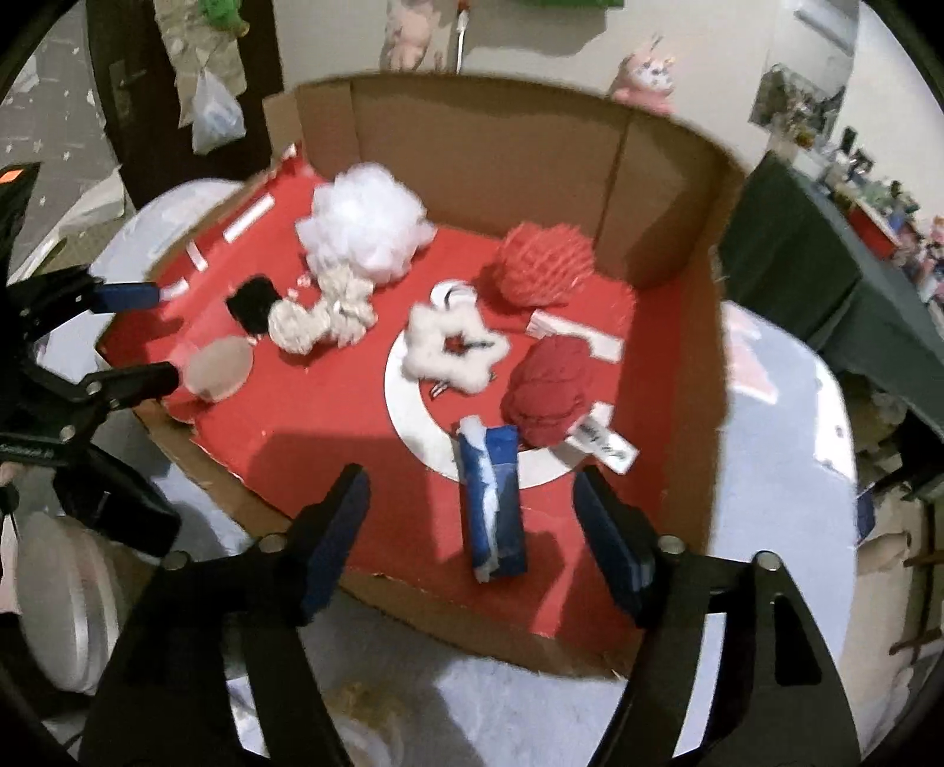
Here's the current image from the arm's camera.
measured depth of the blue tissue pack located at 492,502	6.2 inches.
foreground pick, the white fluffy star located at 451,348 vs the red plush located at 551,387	The red plush.
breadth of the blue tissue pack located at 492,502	1.0 inches.
